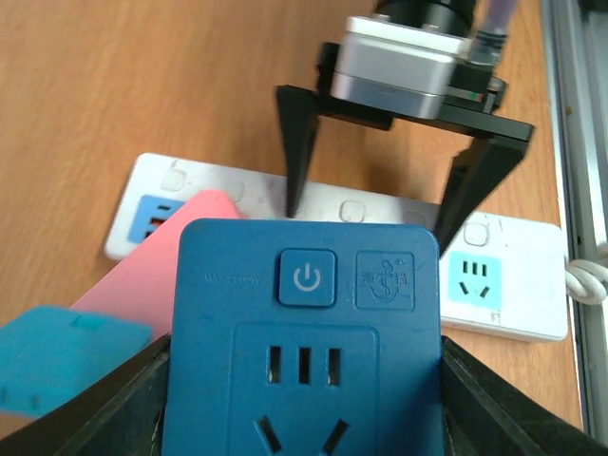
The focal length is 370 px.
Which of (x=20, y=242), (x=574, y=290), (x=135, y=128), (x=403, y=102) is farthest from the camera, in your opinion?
(x=135, y=128)

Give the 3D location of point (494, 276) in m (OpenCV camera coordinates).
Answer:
(0.125, 0.033, 0.239)

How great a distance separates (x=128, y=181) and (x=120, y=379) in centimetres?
21.3

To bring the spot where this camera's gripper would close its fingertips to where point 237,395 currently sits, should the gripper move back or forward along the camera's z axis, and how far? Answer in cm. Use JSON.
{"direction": "back", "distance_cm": 1.8}

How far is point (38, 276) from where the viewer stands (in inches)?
10.31

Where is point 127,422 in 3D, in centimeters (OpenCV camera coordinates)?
(-3.2, 3.6, 6.8)

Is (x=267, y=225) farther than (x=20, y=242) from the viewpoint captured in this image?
No

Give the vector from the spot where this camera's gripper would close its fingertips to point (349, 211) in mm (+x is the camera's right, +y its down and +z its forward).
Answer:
(32, -43, 155)

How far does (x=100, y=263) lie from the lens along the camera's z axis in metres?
0.266

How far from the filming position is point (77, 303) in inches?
7.96

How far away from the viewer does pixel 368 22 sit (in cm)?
13.3

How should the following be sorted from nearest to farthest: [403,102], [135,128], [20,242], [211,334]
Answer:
[211,334] < [403,102] < [20,242] < [135,128]

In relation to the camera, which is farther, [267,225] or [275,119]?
[275,119]

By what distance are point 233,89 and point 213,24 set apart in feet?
0.251

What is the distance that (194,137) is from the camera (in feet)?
0.986

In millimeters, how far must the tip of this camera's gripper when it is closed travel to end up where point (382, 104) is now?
99

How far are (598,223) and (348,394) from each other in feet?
0.985

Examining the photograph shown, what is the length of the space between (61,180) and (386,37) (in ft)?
0.878

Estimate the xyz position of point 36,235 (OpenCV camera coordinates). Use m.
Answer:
(-0.195, 0.007, 0.272)

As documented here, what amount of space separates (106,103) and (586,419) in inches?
16.73

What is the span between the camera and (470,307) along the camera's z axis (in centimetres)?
23.2

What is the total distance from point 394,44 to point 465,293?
0.165 m

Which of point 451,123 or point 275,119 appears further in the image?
point 275,119

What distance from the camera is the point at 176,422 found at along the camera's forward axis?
77mm

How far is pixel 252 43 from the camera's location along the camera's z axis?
0.332 meters

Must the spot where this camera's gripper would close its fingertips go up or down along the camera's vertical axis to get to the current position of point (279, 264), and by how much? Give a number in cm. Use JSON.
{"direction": "up", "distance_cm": 2.5}

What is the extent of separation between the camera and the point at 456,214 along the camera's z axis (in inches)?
8.27
